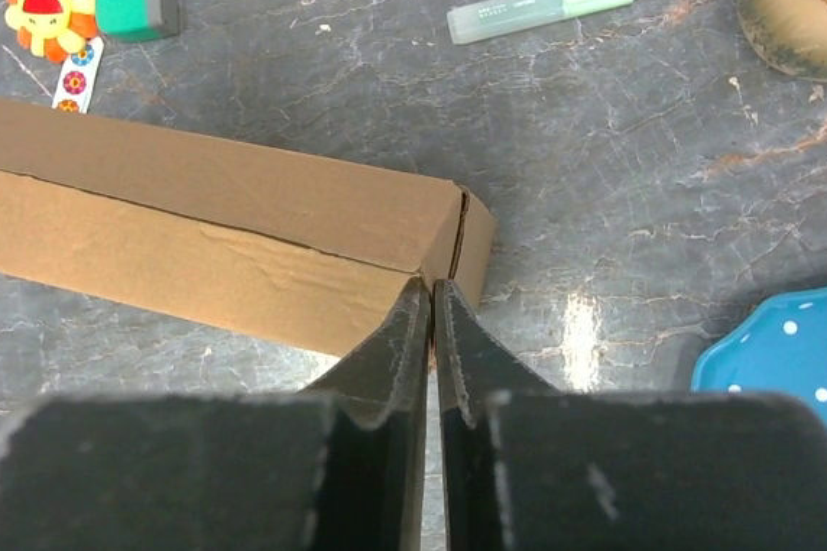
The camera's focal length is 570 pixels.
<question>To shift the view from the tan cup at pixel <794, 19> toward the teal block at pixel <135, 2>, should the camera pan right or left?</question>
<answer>Left</answer>
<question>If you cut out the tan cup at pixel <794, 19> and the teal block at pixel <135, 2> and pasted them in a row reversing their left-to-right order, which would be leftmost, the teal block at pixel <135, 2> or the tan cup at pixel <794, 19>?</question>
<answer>The tan cup</answer>
